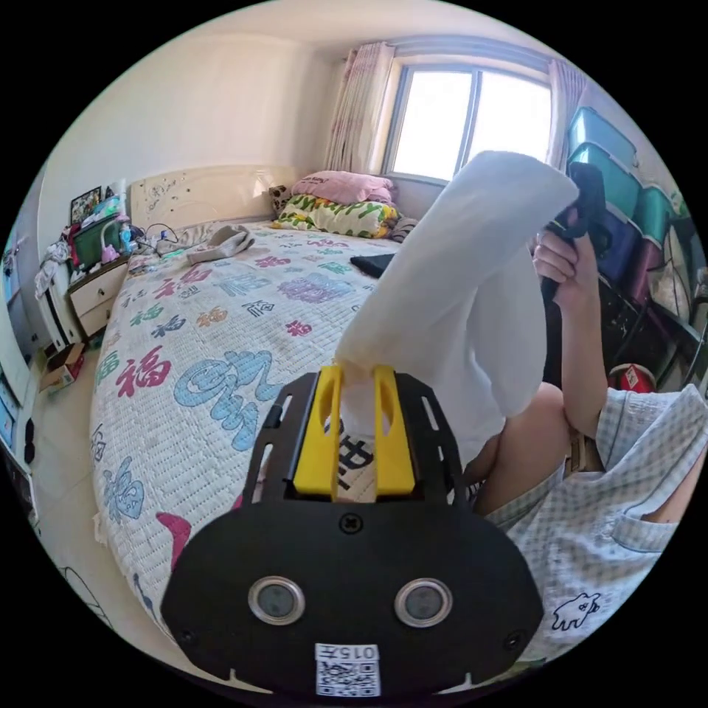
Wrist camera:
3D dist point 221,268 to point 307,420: 71.7 cm
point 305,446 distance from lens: 7.3 cm
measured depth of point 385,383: 10.5 cm
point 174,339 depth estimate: 29.3 cm
